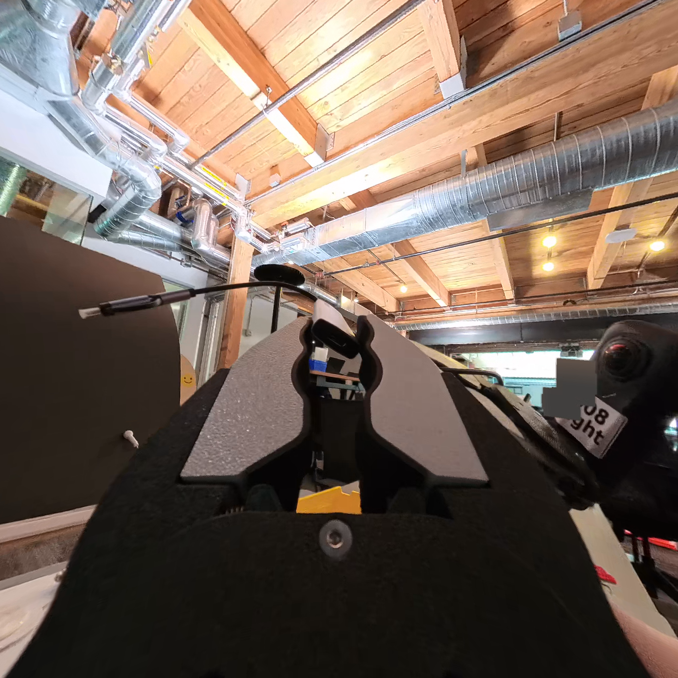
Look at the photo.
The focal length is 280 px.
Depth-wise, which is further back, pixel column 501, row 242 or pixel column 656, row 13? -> pixel column 501, row 242
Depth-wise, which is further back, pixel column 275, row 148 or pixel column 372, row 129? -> pixel column 275, row 148
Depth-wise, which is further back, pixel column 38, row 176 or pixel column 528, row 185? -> pixel column 38, row 176
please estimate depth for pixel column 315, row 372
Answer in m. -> 2.58
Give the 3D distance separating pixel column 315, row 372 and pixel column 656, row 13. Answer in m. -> 2.93
